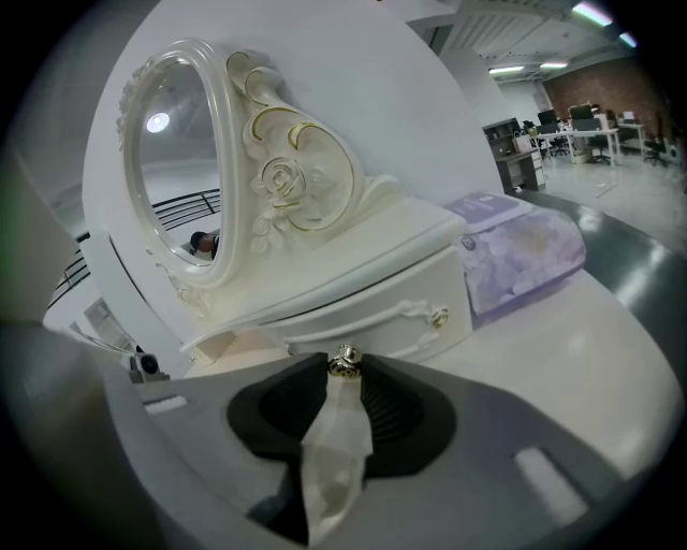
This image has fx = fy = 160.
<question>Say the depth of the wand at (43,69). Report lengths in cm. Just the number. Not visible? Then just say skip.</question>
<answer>skip</answer>
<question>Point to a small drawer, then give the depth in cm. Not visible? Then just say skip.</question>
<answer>(376,313), 10.3 centimeters</answer>
